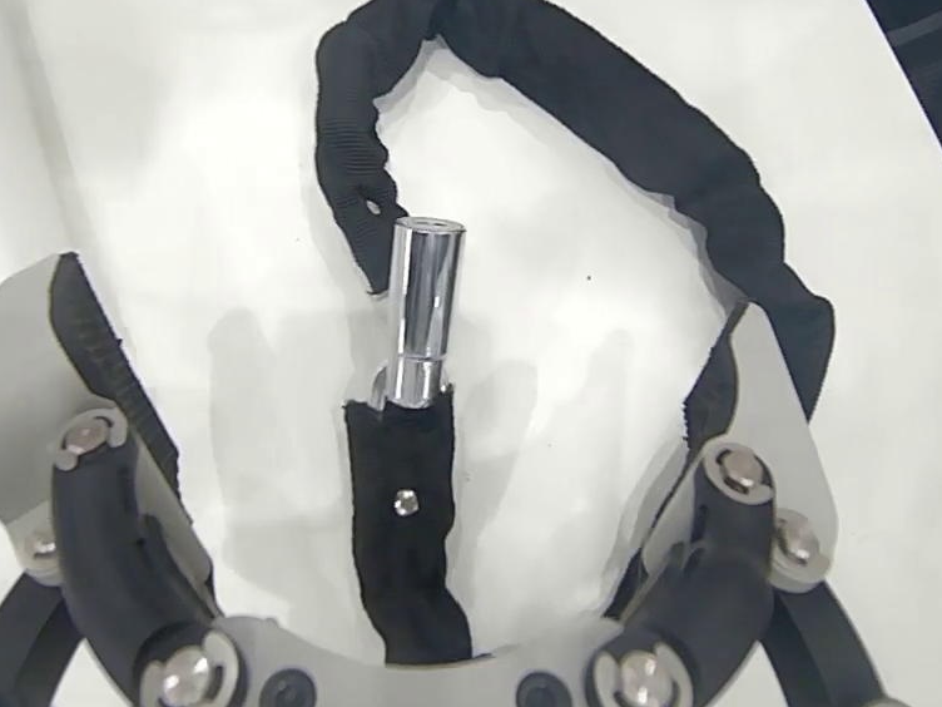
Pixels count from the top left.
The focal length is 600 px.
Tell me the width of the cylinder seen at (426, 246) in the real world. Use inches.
Approximately 0.6 in
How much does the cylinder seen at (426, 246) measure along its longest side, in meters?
Approximately 0.049 m
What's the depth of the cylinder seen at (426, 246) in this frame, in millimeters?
Approximately 149 mm
